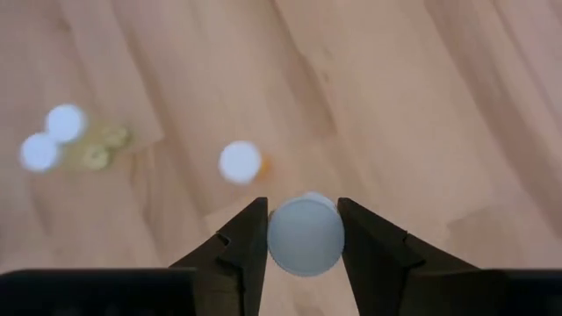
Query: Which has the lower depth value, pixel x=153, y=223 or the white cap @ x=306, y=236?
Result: the white cap @ x=306, y=236
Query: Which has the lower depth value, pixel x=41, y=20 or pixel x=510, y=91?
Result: pixel x=510, y=91
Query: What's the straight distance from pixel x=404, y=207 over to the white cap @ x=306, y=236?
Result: 168 mm
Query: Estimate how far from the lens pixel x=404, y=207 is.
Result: 234 mm
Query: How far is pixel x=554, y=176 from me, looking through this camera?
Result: 225 mm
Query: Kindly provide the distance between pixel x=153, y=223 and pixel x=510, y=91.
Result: 324 mm
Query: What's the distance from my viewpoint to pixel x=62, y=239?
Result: 256 mm
